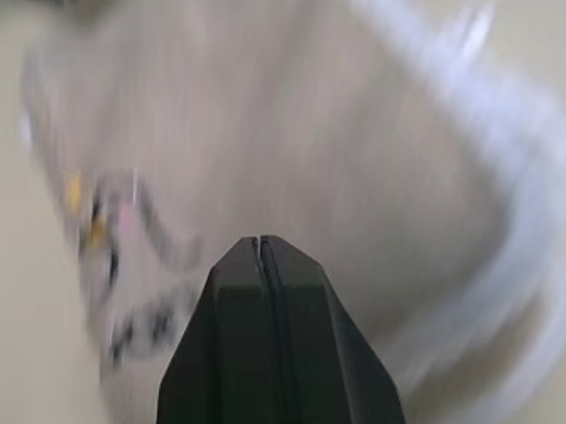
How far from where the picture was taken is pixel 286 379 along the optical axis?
0.084m

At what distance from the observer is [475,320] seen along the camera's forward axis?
0.164 meters

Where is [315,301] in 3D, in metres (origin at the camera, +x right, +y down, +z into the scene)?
(0.004, 0.013, 0.097)

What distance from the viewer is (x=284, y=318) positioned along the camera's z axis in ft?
0.307

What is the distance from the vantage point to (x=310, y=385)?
0.083m

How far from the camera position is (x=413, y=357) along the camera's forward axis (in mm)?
162

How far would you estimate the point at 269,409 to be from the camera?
7.9 centimetres

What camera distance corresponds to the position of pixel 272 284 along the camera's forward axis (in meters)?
0.101

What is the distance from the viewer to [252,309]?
9.5 cm

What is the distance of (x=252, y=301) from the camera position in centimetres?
9.7
